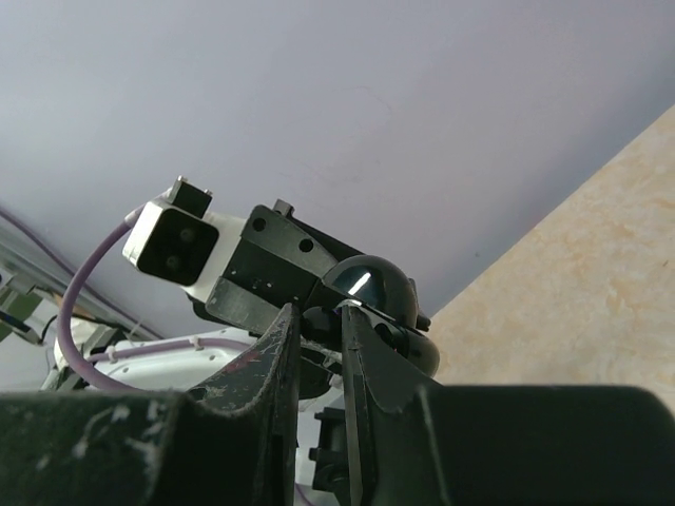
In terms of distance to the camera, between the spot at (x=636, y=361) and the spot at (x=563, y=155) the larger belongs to the spot at (x=563, y=155).
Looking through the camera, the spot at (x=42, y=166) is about 62 centimetres away.
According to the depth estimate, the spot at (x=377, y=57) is 58 centimetres from the camera.
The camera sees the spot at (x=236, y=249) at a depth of 24 centimetres.
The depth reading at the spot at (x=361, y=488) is 8 centimetres.
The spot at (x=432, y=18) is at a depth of 57 centimetres.
